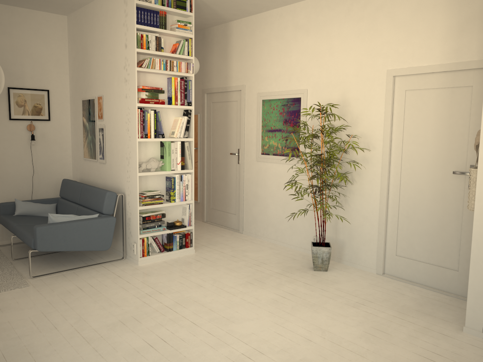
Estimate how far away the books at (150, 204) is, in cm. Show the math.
Opposite edges: (139, 204), (162, 203)
Physical size: about 25.0 cm
Apparent size = sqrt((162 - 139)^2 + (204 - 203)^2) = 23 px
Focal length: about 420 px
Distance = focal length * physical size / apparent size = 420 * 25.0 / 23 = 456.5 cm
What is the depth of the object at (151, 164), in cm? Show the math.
Opposite edges: (139, 165), (164, 164)
Physical size: about 27.1 cm
Apparent size = sqrt((164 - 139)^2 + (165 - 164)^2) = 25 px
Distance = focal length * physical size / apparent size = 420 * 27.1 / 25 = 455.3 cm
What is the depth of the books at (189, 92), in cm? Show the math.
Opposite edges: (189, 79), (189, 105)
Physical size: about 29.4 cm
Apparent size = 105 - 79 = 26 px
Distance = focal length * physical size / apparent size = 420 * 29.4 / 26 = 474.9 cm
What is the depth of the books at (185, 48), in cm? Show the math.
Opposite edges: (185, 40), (184, 55)
Physical size: about 17.3 cm
Apparent size = sqrt((185 - 184)^2 + (55 - 40)^2) = 15 px
Distance = focal length * physical size / apparent size = 420 * 17.3 / 15 = 484.4 cm
